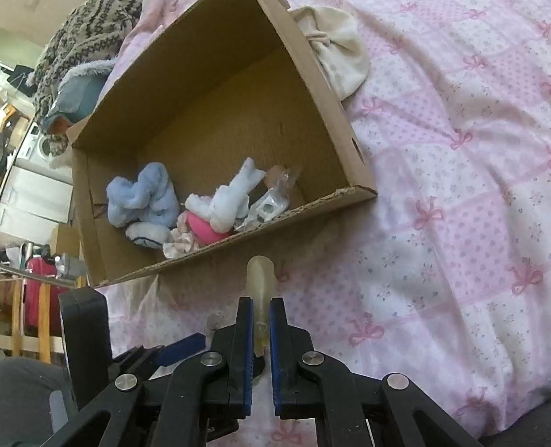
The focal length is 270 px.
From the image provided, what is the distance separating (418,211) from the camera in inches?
6.77

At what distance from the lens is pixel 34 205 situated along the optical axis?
1.844m

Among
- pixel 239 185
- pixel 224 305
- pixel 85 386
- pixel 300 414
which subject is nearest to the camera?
pixel 300 414

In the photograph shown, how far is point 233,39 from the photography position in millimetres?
209

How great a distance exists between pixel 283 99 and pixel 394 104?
0.106 m

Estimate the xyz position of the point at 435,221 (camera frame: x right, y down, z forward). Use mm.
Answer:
(107, -2, 160)

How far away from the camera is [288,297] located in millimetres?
214

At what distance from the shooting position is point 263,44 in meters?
0.226

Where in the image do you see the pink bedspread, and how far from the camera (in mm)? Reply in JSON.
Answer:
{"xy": [484, 152], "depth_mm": 161}

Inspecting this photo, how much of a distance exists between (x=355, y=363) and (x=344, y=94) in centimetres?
23.1

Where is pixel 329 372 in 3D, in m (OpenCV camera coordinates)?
(0.016, 0.043, 0.070)

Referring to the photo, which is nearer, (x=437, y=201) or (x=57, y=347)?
(x=437, y=201)

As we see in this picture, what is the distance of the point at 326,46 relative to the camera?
24.2 cm

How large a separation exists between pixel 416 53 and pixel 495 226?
0.628ft

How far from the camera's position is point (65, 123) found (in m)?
0.474

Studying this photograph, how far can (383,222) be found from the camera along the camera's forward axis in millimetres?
186

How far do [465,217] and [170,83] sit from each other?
0.947ft

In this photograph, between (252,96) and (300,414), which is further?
(252,96)
